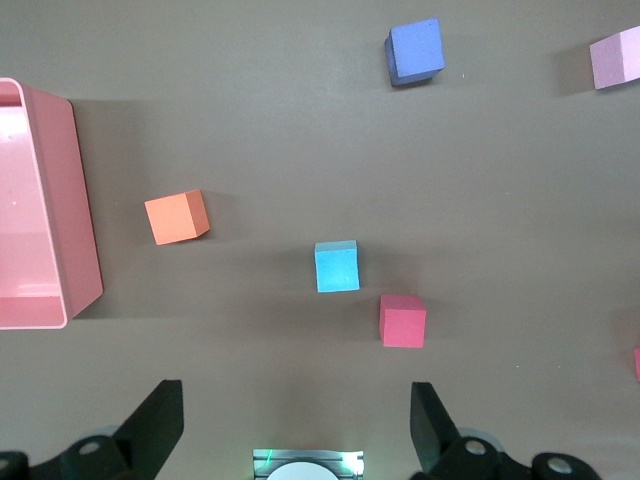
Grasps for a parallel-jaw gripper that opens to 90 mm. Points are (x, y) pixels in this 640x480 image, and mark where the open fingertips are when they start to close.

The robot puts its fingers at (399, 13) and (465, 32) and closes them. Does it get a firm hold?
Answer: No

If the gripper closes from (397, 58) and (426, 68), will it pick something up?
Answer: No

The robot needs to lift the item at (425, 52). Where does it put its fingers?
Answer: [[380, 61], [446, 56]]

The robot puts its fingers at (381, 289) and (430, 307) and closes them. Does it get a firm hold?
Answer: No

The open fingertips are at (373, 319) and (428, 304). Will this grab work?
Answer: Yes

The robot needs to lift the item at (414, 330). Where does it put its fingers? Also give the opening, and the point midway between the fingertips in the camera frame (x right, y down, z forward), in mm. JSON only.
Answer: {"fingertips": [[374, 319], [427, 320]], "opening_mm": 80, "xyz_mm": [117, 114, 586]}

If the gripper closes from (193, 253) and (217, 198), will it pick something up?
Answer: No

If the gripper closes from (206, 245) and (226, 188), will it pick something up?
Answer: No

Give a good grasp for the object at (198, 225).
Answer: [[177, 189], [182, 242]]

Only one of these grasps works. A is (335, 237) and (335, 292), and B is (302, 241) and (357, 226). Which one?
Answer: A

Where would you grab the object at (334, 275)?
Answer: [[310, 267], [363, 262]]

